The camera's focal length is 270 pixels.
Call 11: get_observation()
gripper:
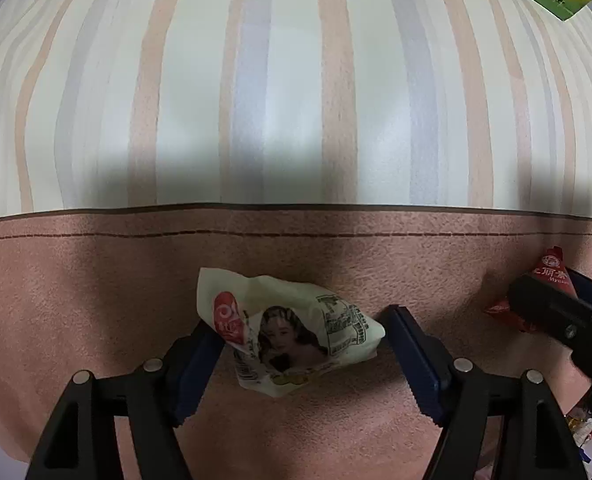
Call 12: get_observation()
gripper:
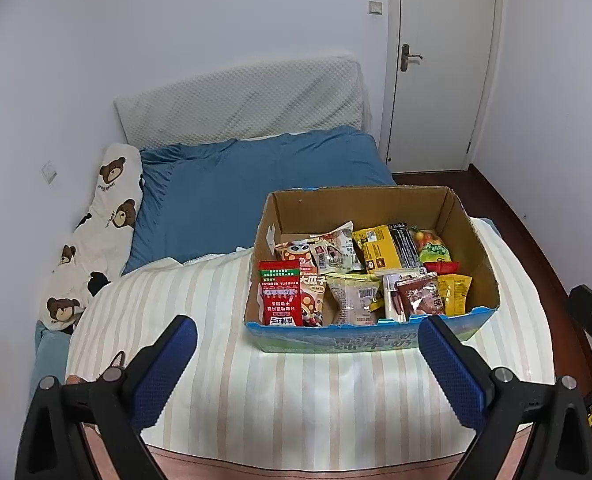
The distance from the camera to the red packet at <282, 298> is 0.372 metres.
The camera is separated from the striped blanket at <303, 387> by 0.337 metres.
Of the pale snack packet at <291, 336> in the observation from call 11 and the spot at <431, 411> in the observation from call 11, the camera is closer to the spot at <431, 411> in the observation from call 11.
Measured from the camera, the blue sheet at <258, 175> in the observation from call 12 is 1.258 metres away.
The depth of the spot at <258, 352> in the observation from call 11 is 0.091 metres.
